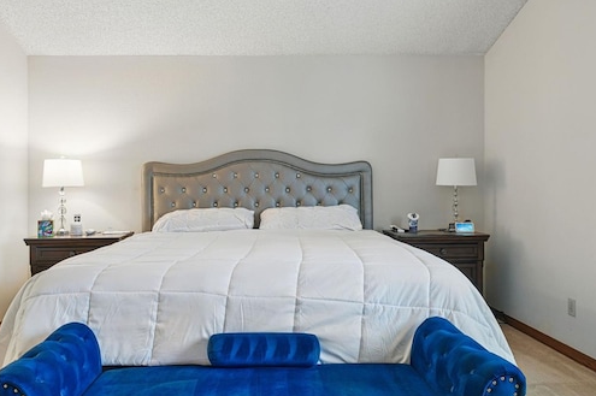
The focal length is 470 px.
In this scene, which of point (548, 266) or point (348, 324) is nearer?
point (348, 324)

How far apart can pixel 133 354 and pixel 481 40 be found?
3894mm

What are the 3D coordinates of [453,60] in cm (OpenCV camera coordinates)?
(143, -127, 445)

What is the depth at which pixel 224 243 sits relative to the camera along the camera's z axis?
9.17ft

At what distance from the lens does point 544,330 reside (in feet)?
11.3

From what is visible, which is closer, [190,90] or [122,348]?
[122,348]

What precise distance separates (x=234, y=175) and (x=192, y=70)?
1053 mm

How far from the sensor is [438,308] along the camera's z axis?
191 cm

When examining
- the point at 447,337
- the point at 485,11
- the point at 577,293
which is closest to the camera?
the point at 447,337

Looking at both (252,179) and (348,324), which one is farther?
(252,179)

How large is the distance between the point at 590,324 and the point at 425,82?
242 centimetres

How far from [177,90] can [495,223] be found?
312 centimetres

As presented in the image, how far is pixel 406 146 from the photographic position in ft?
14.5

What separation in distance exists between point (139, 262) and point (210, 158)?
7.51 ft

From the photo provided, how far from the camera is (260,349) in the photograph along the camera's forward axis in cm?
176

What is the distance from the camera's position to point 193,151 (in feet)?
14.1

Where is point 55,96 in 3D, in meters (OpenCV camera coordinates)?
(-2.23, -0.93, 4.17)

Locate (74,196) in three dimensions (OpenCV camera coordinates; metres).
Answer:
(-2.07, -0.01, 4.20)

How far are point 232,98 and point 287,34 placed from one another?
749 millimetres

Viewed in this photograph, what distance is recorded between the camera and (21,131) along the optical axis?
4.03 metres

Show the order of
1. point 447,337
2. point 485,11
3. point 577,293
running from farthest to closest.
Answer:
point 485,11
point 577,293
point 447,337

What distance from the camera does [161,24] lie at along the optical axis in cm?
384

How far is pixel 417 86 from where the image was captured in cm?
443
